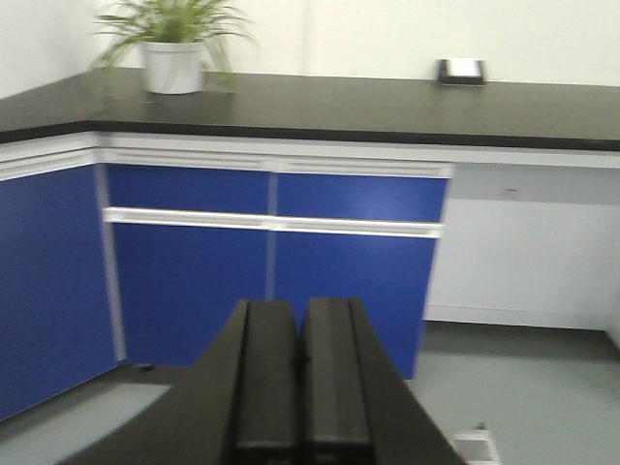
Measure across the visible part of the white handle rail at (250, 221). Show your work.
Actual size ≈ 78.2 cm
Endpoints: (104, 214), (441, 231)
Size in the image = √((441 − 104)² + (231 − 214)²) = 337 px
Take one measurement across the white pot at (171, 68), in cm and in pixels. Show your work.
Actual size ≈ 15.4 cm
Endpoints: (143, 68), (201, 68)
Size in the image = 201 − 143 = 58 px
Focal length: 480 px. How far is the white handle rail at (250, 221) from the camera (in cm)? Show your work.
Distance = focal length × actual size ÷ size in the image = 480 × 78.2 ÷ 337 = 111.4 cm
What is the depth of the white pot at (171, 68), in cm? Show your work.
Distance = focal length × actual size ÷ size in the image = 480 × 15.4 ÷ 58 = 127.4 cm
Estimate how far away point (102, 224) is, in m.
1.10
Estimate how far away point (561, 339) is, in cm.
163.5
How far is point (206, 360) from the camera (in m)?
0.09
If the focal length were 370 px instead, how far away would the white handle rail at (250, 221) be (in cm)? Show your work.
Distance = focal length × actual size ÷ size in the image = 370 × 78.2 ÷ 337 = 85.9 cm
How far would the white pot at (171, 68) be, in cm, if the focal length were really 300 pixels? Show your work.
Distance = focal length × actual size ÷ size in the image = 300 × 15.4 ÷ 58 = 79.7 cm
